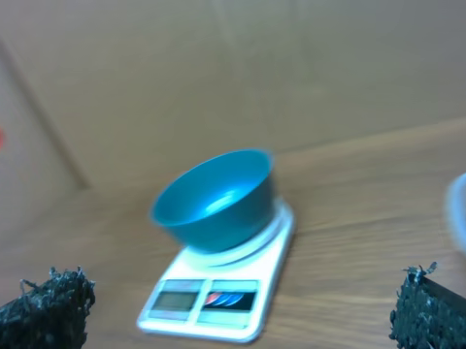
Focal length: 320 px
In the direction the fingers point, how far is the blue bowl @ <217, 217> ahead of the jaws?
21.0 cm more.

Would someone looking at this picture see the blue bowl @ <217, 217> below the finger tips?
No.

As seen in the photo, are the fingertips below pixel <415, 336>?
No.

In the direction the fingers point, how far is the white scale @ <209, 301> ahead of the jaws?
18.2 cm more.

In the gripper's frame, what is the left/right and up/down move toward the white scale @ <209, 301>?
Move the gripper 4.5 cm left and 19.8 cm down.

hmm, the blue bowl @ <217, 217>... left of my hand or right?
I'm going with left.

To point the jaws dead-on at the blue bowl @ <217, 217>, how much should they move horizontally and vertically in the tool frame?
The in-plane displacement from the gripper axis to the blue bowl @ <217, 217> amounts to 3.4 cm left and 10.9 cm down.

